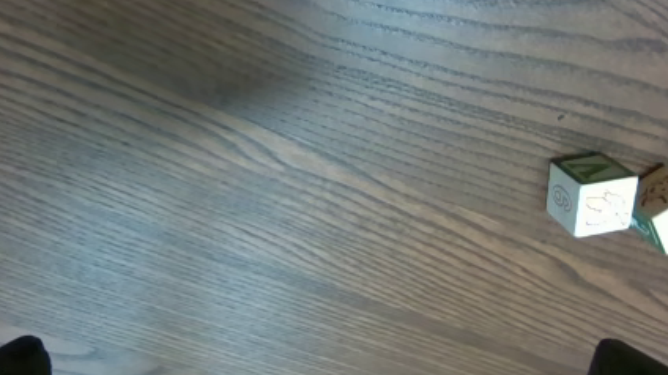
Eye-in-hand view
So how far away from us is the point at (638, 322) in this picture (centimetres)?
Close to 34.4 centimetres.
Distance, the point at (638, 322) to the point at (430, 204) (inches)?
About 7.1 inches.
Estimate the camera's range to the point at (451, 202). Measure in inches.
The point at (451, 202) sits about 11.0 inches away.
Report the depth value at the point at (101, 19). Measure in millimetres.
Looks like 210 millimetres.
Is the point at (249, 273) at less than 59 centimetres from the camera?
yes
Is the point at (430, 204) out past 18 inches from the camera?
no
